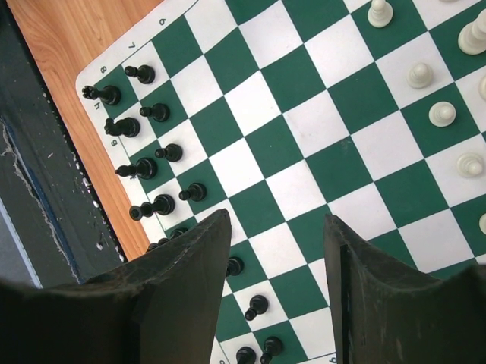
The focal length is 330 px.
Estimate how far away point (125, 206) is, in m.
0.305
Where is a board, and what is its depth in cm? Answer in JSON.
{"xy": [310, 140], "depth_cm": 24.0}
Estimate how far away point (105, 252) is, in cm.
32.0
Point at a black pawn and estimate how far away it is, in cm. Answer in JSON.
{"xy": [143, 72], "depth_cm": 26.9}
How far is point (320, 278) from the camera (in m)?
0.252
